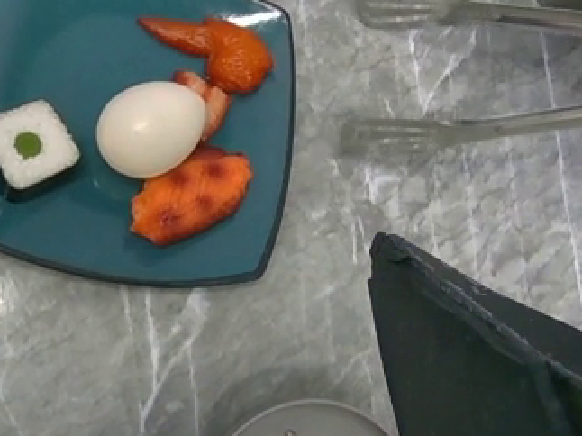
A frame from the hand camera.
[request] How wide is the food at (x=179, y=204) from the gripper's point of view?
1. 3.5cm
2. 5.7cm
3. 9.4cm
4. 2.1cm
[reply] 1
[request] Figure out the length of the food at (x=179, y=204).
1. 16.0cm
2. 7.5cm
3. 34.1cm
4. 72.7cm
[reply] 2
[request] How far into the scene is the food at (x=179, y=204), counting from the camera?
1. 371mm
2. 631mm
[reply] 1
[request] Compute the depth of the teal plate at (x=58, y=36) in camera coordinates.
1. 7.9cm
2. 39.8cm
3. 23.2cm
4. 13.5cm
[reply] 2
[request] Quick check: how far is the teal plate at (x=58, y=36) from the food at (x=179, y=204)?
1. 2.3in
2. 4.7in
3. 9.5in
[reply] 2
